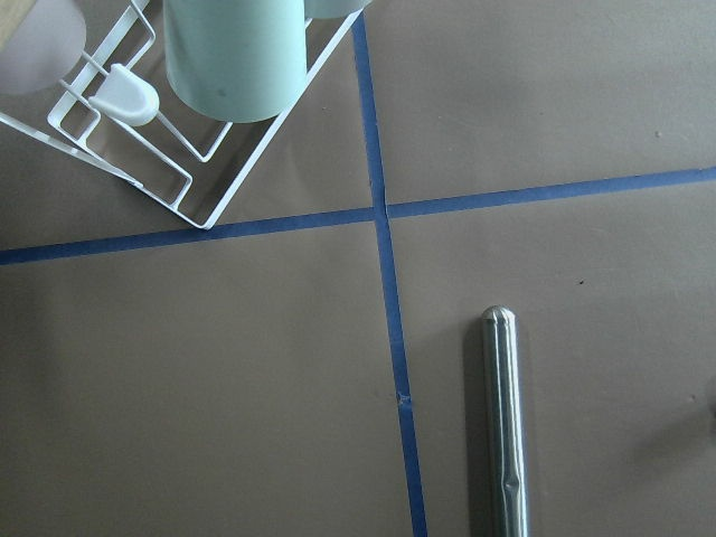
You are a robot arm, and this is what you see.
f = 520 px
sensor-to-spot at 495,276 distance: 0.37 m
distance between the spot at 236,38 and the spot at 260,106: 0.04 m
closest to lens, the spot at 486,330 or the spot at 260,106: The spot at 260,106
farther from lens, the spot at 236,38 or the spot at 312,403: The spot at 312,403
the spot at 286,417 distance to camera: 0.36 m
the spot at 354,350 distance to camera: 0.36 m
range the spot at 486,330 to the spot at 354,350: 0.09 m
